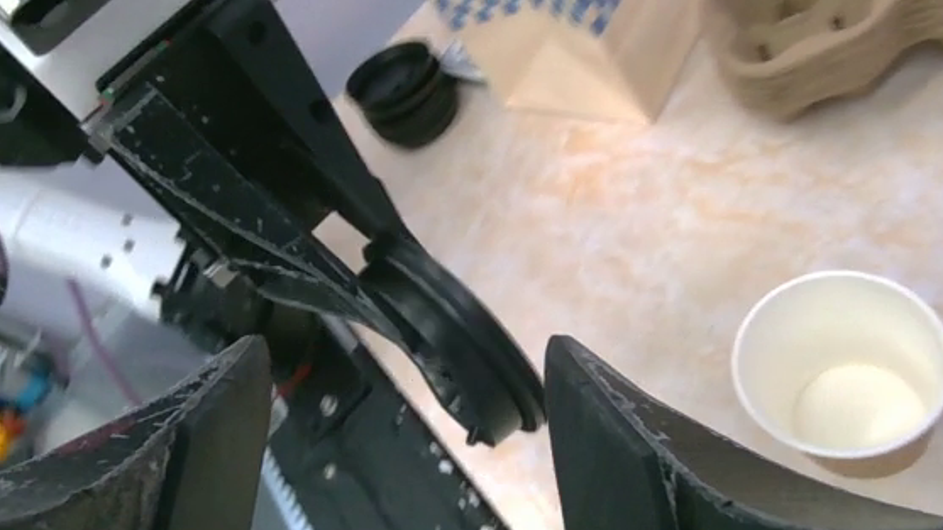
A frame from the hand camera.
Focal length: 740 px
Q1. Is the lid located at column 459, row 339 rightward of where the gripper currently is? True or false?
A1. true

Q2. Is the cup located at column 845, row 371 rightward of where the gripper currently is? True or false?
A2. true

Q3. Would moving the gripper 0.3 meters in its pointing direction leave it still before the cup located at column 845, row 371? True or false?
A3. false

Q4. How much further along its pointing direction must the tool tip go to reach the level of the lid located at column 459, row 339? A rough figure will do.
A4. 0.05 meters

